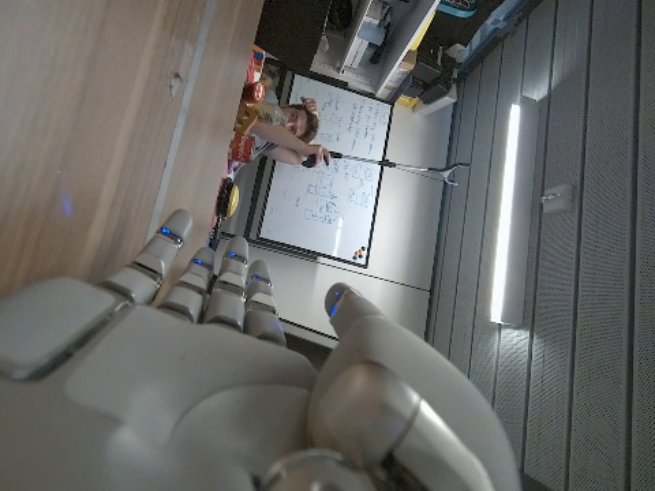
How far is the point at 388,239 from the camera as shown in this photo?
2.550 m

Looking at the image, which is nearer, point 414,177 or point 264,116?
point 264,116

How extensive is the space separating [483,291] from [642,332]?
31.01 inches

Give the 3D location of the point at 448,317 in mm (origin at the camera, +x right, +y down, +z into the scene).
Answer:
(853, 483, 2336)

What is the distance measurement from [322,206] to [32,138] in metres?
2.075

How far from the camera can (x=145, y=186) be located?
190 millimetres

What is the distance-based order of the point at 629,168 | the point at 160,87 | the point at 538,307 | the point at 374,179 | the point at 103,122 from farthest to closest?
the point at 374,179 > the point at 538,307 > the point at 629,168 > the point at 160,87 > the point at 103,122

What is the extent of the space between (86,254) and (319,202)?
203.5cm

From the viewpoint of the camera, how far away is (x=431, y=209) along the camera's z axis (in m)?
2.697

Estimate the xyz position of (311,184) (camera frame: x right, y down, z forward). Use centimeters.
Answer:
(-12.3, -39.6, 215.0)

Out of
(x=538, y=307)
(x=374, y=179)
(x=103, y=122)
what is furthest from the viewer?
(x=374, y=179)

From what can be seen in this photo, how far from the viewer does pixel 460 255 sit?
2.378m

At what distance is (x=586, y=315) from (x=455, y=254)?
954mm

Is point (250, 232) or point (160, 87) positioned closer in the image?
point (160, 87)

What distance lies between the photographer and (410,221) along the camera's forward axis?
8.611 ft

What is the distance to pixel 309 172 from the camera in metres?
2.156

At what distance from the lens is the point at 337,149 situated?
225.0 centimetres

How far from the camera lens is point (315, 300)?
2306 millimetres

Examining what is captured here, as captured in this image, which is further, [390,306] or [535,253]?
[390,306]

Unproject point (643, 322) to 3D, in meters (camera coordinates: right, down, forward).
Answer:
(1.182, 0.274, 1.338)

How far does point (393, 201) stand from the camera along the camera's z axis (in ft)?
8.548

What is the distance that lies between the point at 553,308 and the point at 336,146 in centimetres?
153.2

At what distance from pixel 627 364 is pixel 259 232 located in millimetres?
1805
